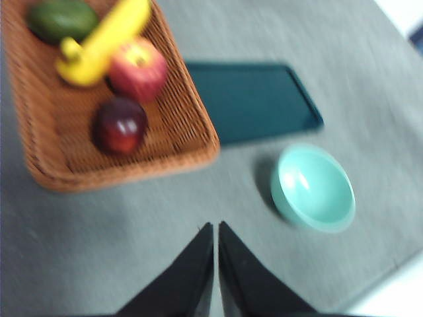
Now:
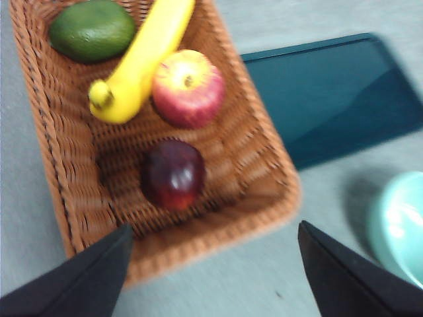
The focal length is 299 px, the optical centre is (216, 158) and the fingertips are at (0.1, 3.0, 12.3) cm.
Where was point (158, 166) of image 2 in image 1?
[110, 113]
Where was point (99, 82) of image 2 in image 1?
[70, 41]
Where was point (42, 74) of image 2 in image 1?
[20, 39]
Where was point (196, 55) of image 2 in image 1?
[148, 44]
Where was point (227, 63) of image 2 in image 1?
[172, 58]
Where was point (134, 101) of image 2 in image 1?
[94, 70]
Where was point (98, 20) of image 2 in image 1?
[70, 9]
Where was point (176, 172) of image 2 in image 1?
[124, 119]
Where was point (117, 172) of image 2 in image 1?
[72, 128]
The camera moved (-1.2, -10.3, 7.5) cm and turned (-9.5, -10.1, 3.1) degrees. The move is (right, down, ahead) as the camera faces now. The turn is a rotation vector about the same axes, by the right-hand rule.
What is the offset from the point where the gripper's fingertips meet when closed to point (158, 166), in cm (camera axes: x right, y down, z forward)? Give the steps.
Same point in image 1: (110, 113)
Lens distortion: small
Without the rotation = (110, 113) rotated by (9.5, 10.1, -3.1) degrees = (160, 68)
Disparity in y = 68 - 166 = -98 px
Pixels from centre = 68 - 158 = -90 px
Depth = (focal length * move down - pixels from centre * move ahead) / disparity = (299 * (-10.3) - (-90) * 7.5) / (-98) = (-3079.7 - (-675)) / (-98) = -2404.7 / (-98) = 24.5 cm
Right of the camera = (x - centre x) * depth / focal length = (158 - 216) * 24.5 / 299 = -4.8 cm
Down from the camera = (y - centre y) * depth / focal length = (166 - 158) * 24.5 / 299 = 0.7 cm
From the fingertips = (right, down, depth) - fingertips = (-4.8, 0.7, 24.5) - (0.1, 3.0, 12.3) = (-4.9, -2.3, 12.2) cm
Between the fingers? no
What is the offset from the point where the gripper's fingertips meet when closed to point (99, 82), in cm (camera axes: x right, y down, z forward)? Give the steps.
Same point in image 1: (70, 41)
Lens distortion: small
Without the rotation = (70, 41) rotated by (9.5, 10.1, -3.1) degrees = (115, -3)
Disparity in y = -3 - 82 = -85 px
Pixels from centre = -3 - 158 = -161 px
Depth = (focal length * move down - pixels from centre * move ahead) / disparity = (299 * (-10.3) - (-161) * 7.5) / (-85) = (-3079.7 - (-1207.5)) / (-85) = -1872.2 / (-85) = 22.0 cm
Right of the camera = (x - centre x) * depth / focal length = (99 - 216) * 22.0 / 299 = -8.6 cm
Down from the camera = (y - centre y) * depth / focal length = (82 - 158) * 22.0 / 299 = -5.6 cm
From the fingertips = (right, down, depth) - fingertips = (-8.6, -5.6, 22.0) - (0.1, 3.0, 12.3) = (-8.7, -8.6, 9.7) cm
Between the fingers? no
